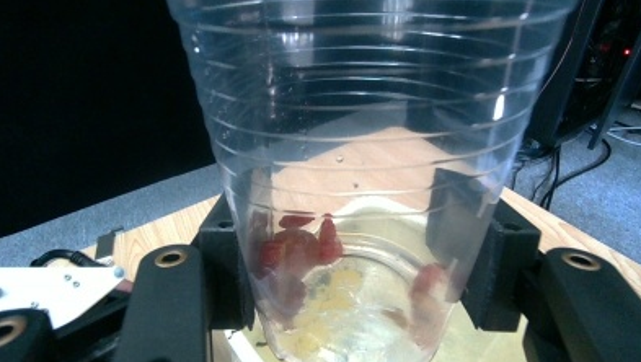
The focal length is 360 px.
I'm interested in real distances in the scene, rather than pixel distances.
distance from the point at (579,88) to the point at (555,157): 29.4cm
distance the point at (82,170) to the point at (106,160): 7.6cm
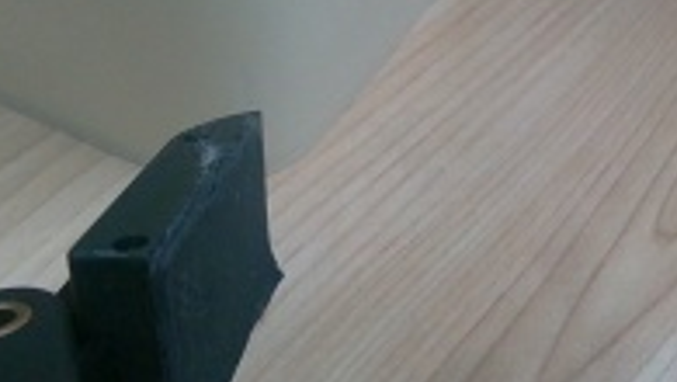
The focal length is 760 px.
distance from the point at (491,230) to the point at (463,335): 2.7cm
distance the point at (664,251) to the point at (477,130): 5.3cm
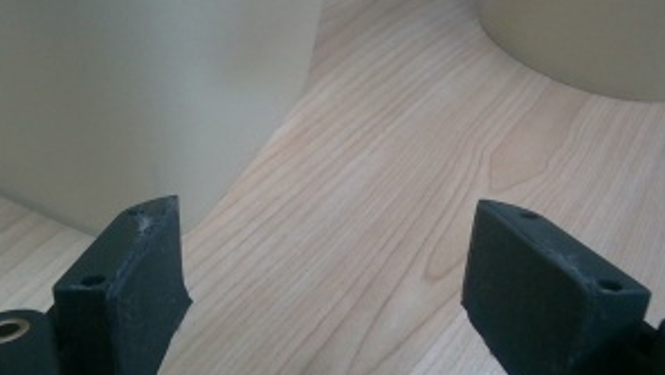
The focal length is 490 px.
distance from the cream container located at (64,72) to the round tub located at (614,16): 24.9cm
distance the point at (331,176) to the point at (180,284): 10.8cm
